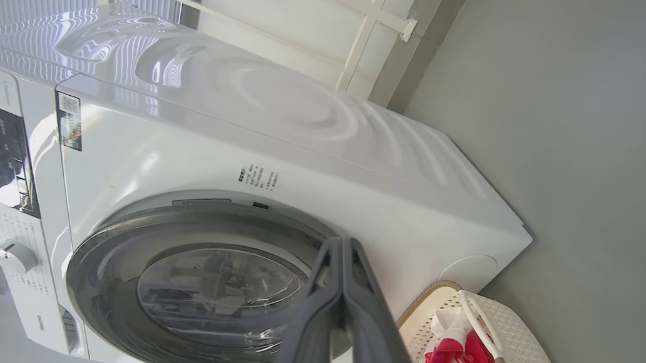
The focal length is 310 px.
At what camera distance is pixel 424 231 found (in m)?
0.481

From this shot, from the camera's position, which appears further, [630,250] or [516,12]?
[516,12]

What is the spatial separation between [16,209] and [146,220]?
20.2 cm

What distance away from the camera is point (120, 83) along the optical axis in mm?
409

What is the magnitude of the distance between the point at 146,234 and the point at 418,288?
459 mm

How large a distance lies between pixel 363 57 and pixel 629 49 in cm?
99.4

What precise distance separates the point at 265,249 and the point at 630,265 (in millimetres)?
510

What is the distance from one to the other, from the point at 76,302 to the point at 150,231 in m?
0.187

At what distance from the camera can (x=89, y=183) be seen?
40.6 cm

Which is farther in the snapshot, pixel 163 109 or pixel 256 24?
pixel 256 24

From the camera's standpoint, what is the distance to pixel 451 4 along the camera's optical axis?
3.540 feet

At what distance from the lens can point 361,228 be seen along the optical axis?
1.540 feet

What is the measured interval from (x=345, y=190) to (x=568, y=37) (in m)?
0.573

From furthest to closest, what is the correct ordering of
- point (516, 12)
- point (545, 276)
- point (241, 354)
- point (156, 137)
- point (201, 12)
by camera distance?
point (201, 12), point (516, 12), point (241, 354), point (545, 276), point (156, 137)

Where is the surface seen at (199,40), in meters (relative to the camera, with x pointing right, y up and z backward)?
(-0.259, 0.293, -0.690)

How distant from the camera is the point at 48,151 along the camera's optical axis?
0.383 metres

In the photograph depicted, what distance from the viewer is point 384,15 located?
1.233 metres

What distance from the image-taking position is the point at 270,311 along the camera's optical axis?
0.625 meters

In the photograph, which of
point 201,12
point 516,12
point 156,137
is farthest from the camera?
point 201,12

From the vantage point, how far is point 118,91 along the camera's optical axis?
391 mm

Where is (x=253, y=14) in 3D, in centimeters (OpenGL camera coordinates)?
(-26.5, 63.3, -126.5)

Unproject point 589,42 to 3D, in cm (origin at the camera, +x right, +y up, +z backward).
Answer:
(48.8, 25.7, -56.9)

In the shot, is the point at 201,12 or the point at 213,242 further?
the point at 201,12
